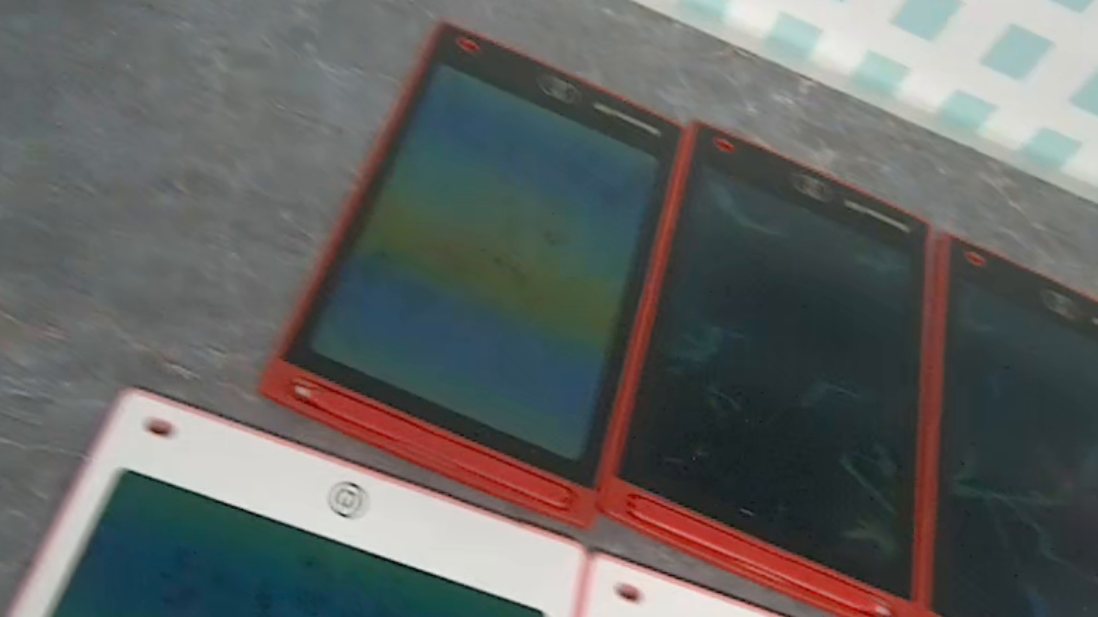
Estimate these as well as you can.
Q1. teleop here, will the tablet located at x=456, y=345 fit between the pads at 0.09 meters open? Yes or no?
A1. no

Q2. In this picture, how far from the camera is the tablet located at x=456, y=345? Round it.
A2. 45 centimeters

